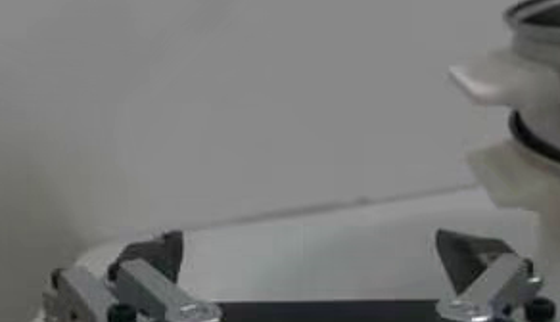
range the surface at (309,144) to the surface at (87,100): 249 millimeters
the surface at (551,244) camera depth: 382 millimeters
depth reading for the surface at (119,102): 687 millimeters
